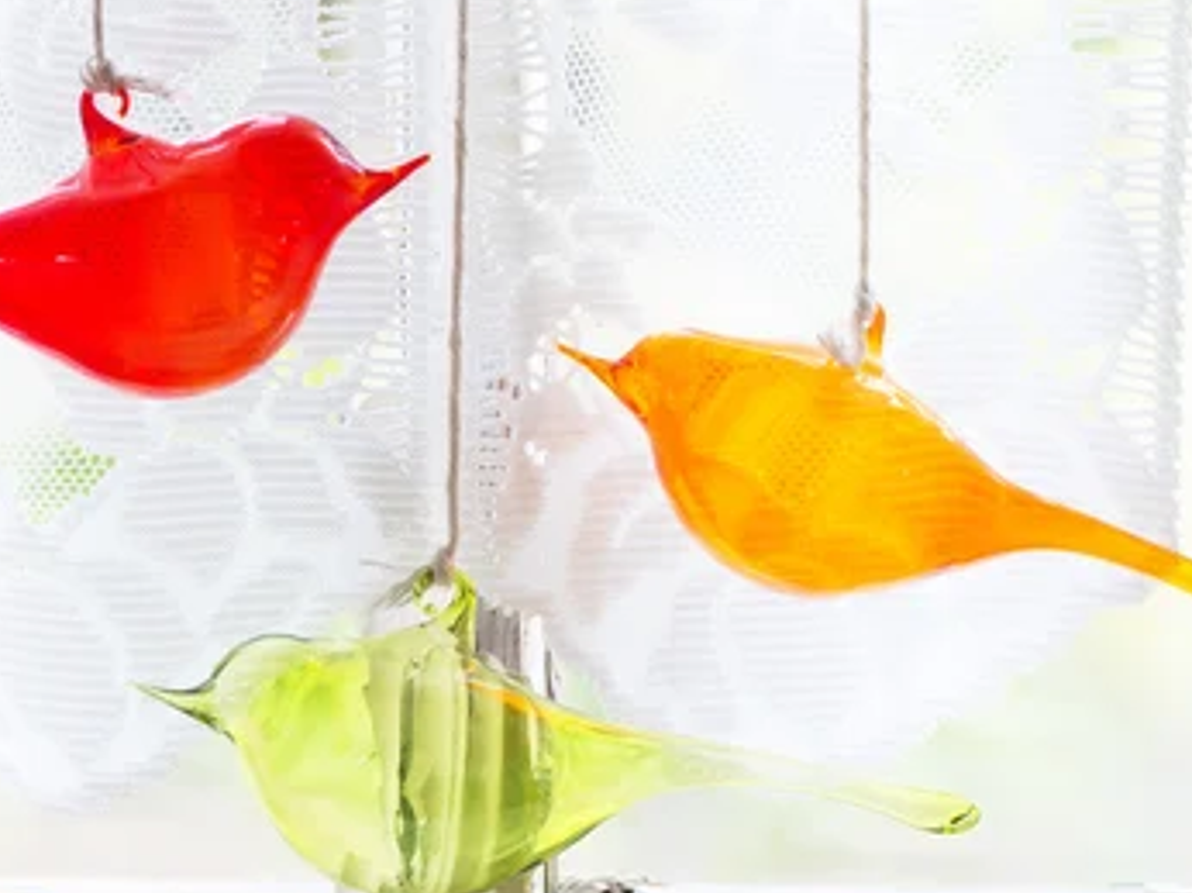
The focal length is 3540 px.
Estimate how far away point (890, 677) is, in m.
0.648
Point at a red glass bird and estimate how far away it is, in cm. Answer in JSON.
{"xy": [115, 253], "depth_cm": 63.3}
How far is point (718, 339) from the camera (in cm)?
63.5
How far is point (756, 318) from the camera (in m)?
0.651
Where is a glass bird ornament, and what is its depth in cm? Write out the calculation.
Pixel: (459, 760)
Edges: (149, 691), (976, 822)
Size in the image = √((976 − 149)² + (822 − 691)²) = 837 px
Actual size ≈ 15.2 cm
Depth = focal length × actual size / size in the image = 3540 × 15.2 / 837 = 64.3 cm
